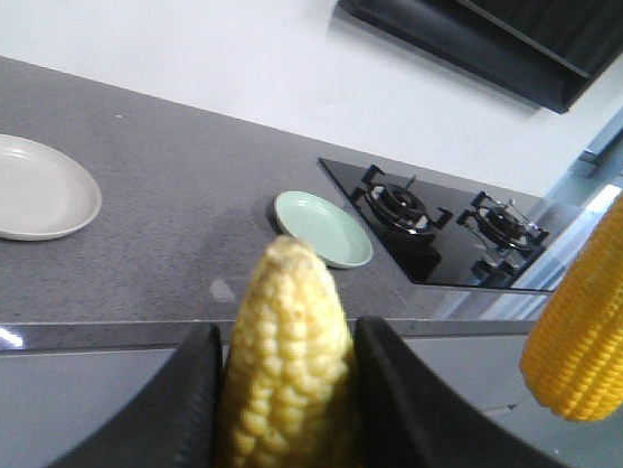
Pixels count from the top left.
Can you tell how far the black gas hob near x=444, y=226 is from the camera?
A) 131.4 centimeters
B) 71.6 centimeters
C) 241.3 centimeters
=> A
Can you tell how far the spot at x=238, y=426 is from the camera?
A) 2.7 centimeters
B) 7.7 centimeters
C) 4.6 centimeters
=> B
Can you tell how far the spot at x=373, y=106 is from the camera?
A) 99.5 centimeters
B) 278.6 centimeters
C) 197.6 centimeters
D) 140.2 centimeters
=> D
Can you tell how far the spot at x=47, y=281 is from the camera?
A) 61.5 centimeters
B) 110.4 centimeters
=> A
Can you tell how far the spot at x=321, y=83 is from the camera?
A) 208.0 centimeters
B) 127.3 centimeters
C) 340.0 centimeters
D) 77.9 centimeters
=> B
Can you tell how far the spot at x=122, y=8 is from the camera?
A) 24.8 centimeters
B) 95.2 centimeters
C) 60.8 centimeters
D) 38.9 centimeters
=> B
